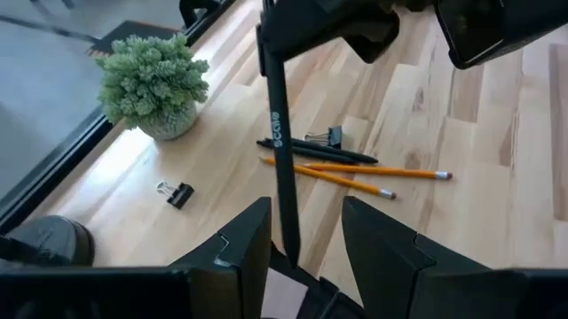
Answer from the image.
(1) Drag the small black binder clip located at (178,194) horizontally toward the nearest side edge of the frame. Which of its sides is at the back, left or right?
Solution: Right.
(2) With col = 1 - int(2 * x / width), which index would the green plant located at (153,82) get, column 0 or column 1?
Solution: Column 1.
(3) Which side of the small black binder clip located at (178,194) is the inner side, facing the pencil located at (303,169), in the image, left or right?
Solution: Right.
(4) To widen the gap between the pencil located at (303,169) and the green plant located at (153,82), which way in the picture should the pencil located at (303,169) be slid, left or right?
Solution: Right.
